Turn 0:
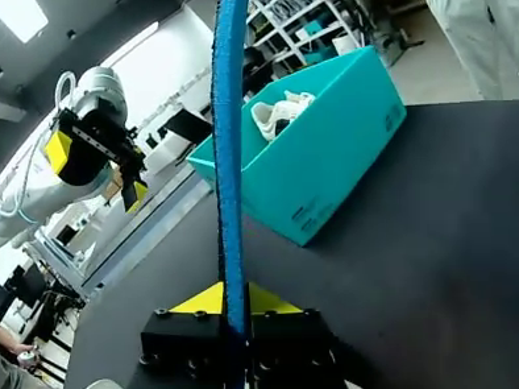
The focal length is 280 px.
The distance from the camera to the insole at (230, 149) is 8 centimeters.
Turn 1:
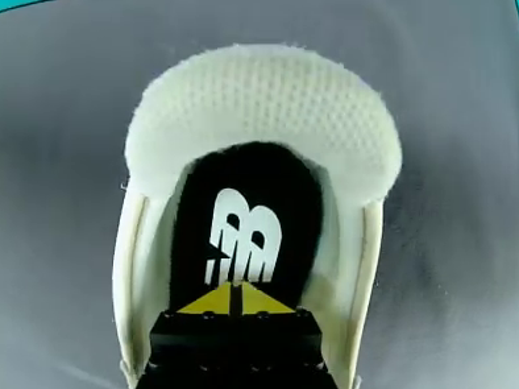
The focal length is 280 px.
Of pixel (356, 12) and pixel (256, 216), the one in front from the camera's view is pixel (256, 216).
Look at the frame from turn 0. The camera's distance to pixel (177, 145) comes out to 190 centimeters.
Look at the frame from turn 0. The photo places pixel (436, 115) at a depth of 37 centimeters.
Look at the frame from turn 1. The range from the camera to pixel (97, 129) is 14 centimeters.
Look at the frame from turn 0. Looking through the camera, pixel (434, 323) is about 18 centimeters away.
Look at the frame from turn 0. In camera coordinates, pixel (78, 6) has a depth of 276 centimeters.
